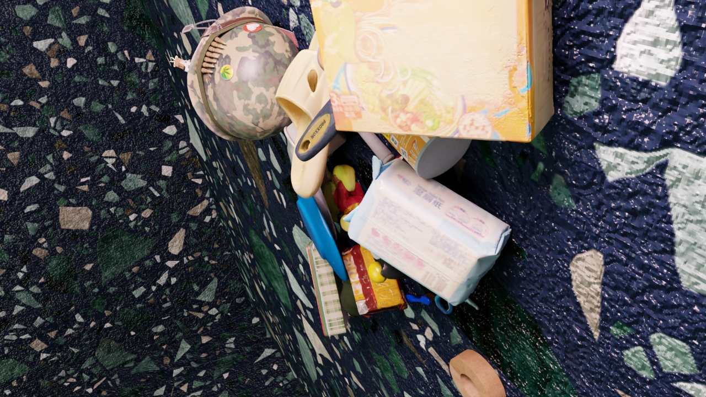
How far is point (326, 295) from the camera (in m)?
1.079
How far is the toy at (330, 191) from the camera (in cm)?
97.4
